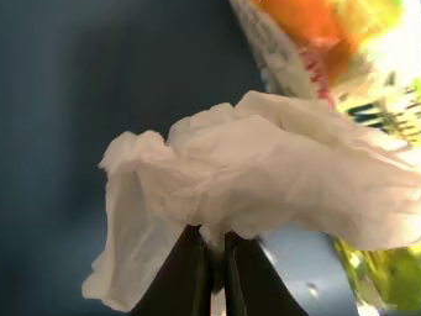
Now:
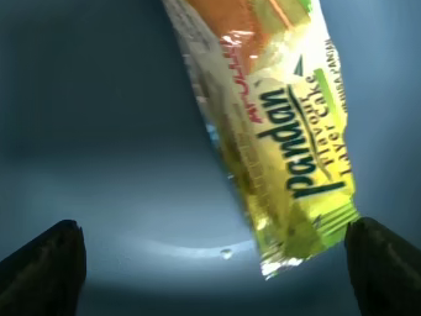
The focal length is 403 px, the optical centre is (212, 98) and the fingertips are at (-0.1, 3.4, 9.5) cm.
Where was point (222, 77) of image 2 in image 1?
[304, 91]
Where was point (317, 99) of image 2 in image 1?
[418, 113]
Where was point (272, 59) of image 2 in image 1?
[360, 69]
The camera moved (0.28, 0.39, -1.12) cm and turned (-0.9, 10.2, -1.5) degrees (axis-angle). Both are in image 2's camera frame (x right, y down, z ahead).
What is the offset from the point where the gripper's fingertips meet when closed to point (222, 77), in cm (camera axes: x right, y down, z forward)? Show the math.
In image 1: (304, 91)
Lens distortion: small
Corrected for the turn = (304, 91) rotated by (0.9, -10.2, 1.5) degrees = (231, 86)
Parallax in x = 231 - 222 = 9 px, too small to triangulate
Depth by eye: about 12.4 cm
Right of the camera = (x - centre x) * depth / focal length = (222 - 212) * 12.4 / 403 = 0.3 cm
Down from the camera = (y - centre y) * depth / focal length = (77 - 98) * 12.4 / 403 = -0.6 cm
Offset = (right, down, depth) - fingertips = (0.3, -0.6, 12.4) - (-0.1, 3.4, 9.5) = (0.4, -4.0, 2.9) cm
Is that point where the fingertips would close? no
